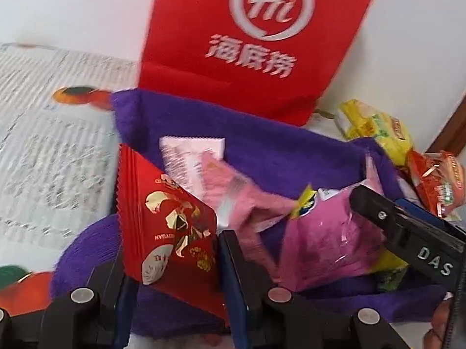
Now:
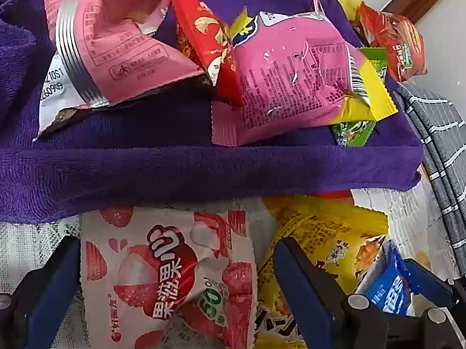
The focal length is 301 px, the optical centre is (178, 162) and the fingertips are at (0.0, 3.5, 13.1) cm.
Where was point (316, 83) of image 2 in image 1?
[357, 242]
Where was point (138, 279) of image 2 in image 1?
out of view
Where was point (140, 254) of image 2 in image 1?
out of view
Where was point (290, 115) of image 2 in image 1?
[337, 267]
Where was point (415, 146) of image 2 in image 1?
[440, 284]
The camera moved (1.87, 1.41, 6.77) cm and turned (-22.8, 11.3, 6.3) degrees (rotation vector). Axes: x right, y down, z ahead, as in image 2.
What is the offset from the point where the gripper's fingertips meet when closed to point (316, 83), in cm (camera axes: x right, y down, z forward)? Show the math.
In image 1: (357, 242)
Lens distortion: too large to triangulate
Depth by eye ≈ 15.9 cm
Right of the camera ≈ 8.1 cm
Down from the camera ≈ -4.6 cm
Offset = (right, down, depth) - fingertips = (8.1, -4.6, 15.9) - (0.0, 3.5, 13.1) = (8.1, -8.1, 2.8) cm
Between the fingers? no
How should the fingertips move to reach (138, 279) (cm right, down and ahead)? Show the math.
In image 1: out of view, so can't triangulate
Depth by eye ≈ 11.1 cm
Right of the camera ≈ -1.6 cm
Down from the camera ≈ 4.6 cm
Offset = (right, down, depth) - fingertips = (-1.6, 4.6, 11.1) - (0.0, 3.5, 13.1) = (-1.6, 1.1, -2.0) cm
Between the fingers? yes
